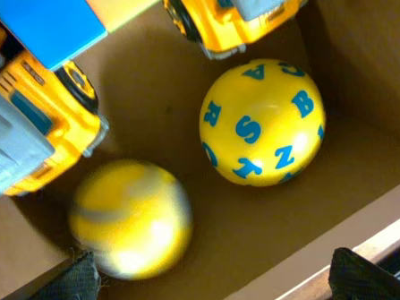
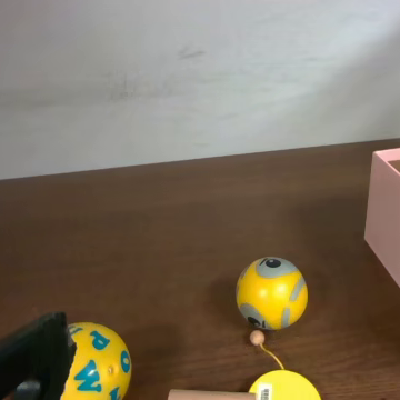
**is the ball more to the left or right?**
right

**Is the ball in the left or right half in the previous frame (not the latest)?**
left

